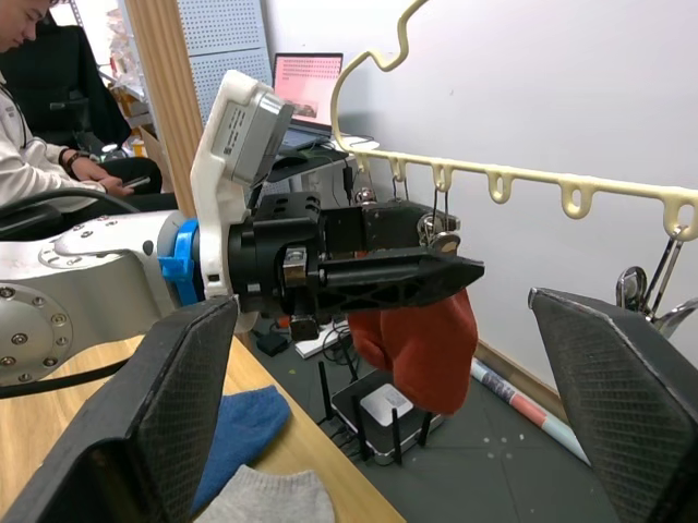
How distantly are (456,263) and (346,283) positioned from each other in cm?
4.8

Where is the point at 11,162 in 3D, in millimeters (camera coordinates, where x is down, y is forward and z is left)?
(-219, 941, 763)

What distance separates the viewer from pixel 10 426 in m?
0.412

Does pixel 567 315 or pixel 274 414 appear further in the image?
pixel 274 414

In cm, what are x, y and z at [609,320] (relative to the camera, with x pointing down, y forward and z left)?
(1.1, 7.6, -4.6)

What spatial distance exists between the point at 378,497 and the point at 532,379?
0.904 meters

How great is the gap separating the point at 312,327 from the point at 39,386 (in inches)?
5.39

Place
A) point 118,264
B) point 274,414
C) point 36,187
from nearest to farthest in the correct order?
1. point 118,264
2. point 274,414
3. point 36,187

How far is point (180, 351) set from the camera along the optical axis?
7.2 centimetres

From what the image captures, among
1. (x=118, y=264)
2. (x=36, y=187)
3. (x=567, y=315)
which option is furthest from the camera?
(x=36, y=187)

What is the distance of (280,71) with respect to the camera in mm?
1340

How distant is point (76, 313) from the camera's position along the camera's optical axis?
0.196 meters

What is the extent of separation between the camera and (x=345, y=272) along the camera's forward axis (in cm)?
18.7

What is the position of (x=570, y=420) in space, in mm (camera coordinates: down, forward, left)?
(34, 90, -47)

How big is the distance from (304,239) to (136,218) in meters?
0.089

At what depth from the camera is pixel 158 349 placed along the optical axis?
0.072 m

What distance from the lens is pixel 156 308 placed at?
21.1cm

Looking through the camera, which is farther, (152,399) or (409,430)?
(409,430)

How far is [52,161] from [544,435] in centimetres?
150.1

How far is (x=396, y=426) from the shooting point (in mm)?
994

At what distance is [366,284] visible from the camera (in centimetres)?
18.5

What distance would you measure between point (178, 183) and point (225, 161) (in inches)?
13.20

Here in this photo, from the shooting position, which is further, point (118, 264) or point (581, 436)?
point (118, 264)
